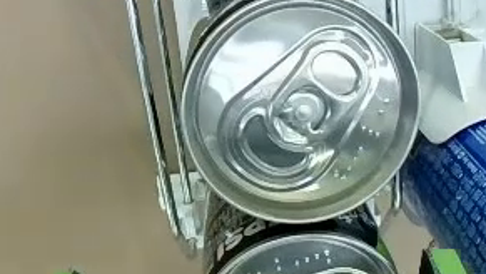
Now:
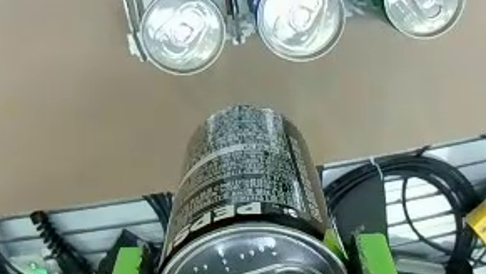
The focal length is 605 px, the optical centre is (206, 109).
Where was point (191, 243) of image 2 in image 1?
moved
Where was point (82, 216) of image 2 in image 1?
out of view
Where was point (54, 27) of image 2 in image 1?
[27, 155]
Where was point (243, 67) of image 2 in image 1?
hidden
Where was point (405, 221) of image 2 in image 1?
out of view
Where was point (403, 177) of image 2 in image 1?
out of view
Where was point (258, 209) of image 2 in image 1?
moved
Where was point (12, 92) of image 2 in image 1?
out of view
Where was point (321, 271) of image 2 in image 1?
moved
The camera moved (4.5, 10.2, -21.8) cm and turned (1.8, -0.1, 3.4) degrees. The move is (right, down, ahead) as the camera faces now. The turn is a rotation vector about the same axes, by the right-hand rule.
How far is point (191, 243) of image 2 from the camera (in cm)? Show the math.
In image 1: it moved, so can't triangulate
Depth by eye: about 13.0 cm
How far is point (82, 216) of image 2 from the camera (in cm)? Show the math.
In image 1: out of view, so can't triangulate
Depth by eye: about 70.0 cm
